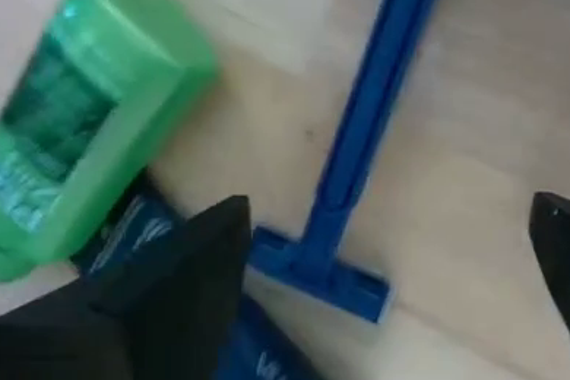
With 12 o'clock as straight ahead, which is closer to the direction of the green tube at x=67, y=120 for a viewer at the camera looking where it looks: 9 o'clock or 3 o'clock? 9 o'clock
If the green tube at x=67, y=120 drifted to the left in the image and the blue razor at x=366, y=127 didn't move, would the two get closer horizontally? no
